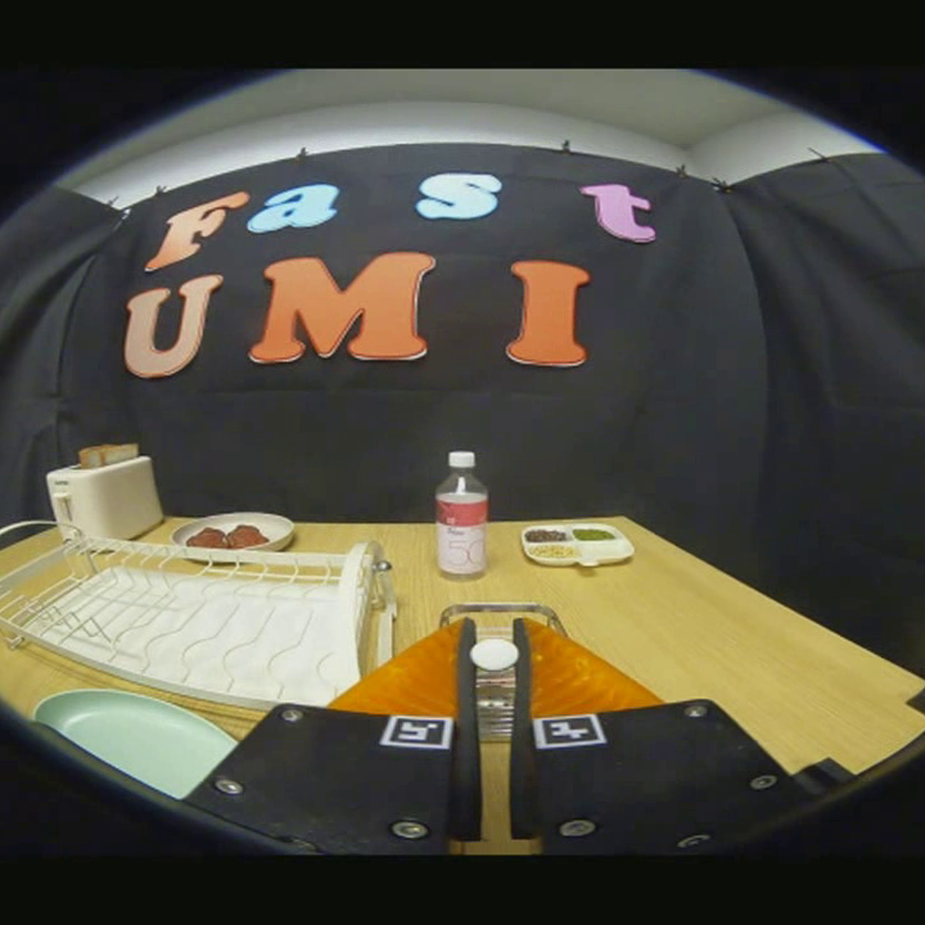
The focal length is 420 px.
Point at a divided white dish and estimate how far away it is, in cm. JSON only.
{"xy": [577, 544], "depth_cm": 57.7}
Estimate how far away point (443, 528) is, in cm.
47.7
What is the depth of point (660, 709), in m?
0.07
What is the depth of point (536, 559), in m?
0.54
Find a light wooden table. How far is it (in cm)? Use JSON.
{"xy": [740, 643], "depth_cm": 32.3}
